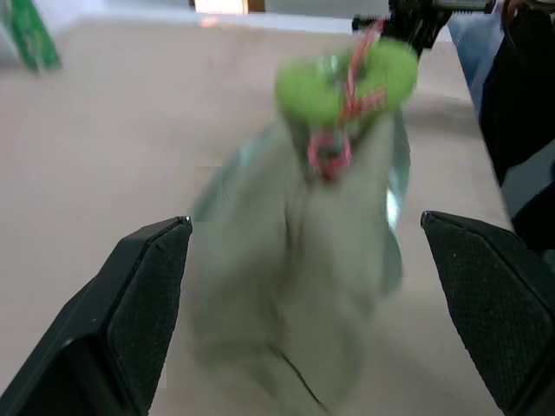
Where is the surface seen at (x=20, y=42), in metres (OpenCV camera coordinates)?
(-0.414, -0.260, 0.533)

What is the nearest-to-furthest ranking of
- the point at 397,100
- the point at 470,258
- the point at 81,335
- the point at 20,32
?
the point at 81,335 < the point at 470,258 < the point at 397,100 < the point at 20,32

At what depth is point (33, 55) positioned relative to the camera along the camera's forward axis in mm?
536

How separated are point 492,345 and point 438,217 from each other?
0.121 ft

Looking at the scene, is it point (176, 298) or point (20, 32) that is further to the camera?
point (20, 32)

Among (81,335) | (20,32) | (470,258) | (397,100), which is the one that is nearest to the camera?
(81,335)

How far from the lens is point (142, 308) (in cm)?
6.8

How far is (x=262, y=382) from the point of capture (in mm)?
221

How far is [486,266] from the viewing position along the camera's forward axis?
7.3 centimetres

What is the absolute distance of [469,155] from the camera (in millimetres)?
413

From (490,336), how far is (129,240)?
3.24 inches

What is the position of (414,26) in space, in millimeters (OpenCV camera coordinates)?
(113, -154, 289)

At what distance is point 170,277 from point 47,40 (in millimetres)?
630

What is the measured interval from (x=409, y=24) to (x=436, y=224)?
0.848ft

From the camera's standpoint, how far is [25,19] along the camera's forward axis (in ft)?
1.659

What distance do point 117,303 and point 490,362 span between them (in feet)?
0.251

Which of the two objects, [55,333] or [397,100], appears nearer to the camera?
[55,333]

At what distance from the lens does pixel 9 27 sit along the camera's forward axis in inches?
20.43

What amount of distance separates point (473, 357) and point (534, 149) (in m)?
1.002

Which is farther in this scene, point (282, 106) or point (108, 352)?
point (282, 106)

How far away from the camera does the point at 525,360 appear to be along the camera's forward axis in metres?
0.062

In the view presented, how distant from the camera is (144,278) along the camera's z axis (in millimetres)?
70

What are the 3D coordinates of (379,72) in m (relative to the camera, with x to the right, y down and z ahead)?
(0.051, -0.070, 0.177)
